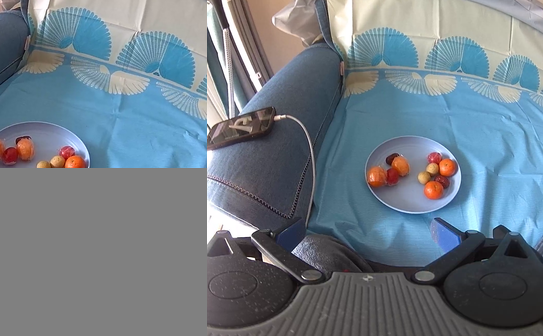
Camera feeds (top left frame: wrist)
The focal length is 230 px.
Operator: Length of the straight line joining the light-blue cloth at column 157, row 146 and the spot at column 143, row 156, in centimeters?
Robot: 5.6cm
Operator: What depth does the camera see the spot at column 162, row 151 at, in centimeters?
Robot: 49.6cm
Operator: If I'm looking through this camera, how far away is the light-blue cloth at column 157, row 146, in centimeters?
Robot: 50.8cm
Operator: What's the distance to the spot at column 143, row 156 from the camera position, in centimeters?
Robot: 47.1cm
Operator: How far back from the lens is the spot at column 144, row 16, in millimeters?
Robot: 734mm
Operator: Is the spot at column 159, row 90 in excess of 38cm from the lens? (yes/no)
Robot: Yes
